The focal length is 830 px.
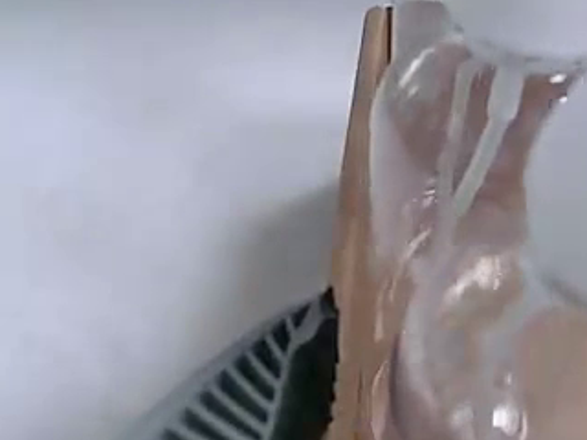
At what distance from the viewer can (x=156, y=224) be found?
0.772 ft

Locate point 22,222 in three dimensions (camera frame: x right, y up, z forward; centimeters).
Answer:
(-7.2, 0.0, 23.8)

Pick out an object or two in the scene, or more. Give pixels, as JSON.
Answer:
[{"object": "box wall", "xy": [356, 270]}]

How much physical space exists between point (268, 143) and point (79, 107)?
6.2 centimetres

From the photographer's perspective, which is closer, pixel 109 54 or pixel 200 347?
pixel 200 347

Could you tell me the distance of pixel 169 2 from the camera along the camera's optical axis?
31.4 centimetres

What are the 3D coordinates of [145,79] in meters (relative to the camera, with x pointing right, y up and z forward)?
(-0.049, 0.047, 0.282)

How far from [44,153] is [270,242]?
7.7cm

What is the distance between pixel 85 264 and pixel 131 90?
0.242 ft

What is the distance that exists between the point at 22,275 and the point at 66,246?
0.013 metres

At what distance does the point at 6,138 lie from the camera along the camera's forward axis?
263 millimetres

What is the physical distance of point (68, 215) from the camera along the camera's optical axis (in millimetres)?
239

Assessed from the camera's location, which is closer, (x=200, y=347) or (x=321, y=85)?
(x=200, y=347)

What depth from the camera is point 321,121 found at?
265 millimetres

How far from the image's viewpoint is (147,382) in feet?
0.657

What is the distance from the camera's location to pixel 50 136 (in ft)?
0.863

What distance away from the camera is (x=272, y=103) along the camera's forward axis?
0.890 feet
